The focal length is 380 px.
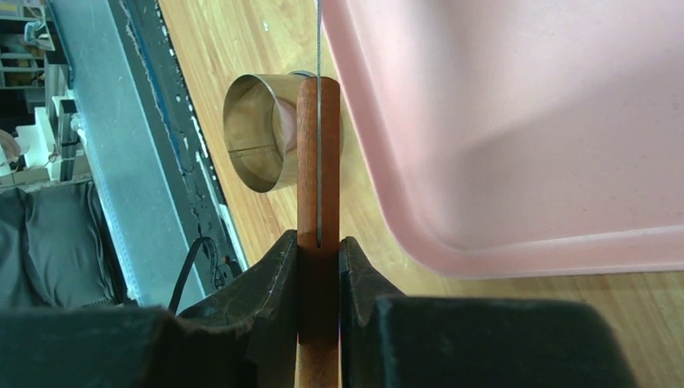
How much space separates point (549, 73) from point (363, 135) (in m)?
0.080

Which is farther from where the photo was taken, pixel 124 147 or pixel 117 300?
pixel 117 300

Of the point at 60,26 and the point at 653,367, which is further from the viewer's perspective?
the point at 60,26

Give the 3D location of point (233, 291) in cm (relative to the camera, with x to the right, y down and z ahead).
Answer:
(-2.4, 2.2, 8.4)

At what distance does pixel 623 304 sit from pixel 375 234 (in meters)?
0.111

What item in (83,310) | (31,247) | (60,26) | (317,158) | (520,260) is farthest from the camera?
(31,247)

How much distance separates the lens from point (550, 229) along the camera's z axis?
0.447ft

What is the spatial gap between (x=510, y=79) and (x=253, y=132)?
0.161 m

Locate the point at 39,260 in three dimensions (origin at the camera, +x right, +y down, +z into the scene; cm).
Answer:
(-81.0, 17.8, 98.3)

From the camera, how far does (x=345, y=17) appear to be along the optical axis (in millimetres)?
186

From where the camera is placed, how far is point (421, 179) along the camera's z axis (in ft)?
0.569

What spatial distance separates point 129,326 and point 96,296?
1.296 m

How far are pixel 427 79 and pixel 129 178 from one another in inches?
21.16

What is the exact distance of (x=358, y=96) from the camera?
18.2 centimetres

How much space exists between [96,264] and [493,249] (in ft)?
3.883

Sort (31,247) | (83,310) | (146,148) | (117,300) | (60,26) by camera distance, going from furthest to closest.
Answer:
(117,300)
(31,247)
(60,26)
(146,148)
(83,310)

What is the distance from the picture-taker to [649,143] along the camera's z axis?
0.111 meters

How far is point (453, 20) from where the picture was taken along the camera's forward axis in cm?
14.7

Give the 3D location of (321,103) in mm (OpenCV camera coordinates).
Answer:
(-6, -28, 115)

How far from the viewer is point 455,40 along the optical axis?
147 mm

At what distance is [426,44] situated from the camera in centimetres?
15.7

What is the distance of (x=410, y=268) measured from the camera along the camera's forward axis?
192 millimetres

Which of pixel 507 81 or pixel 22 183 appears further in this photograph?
pixel 22 183
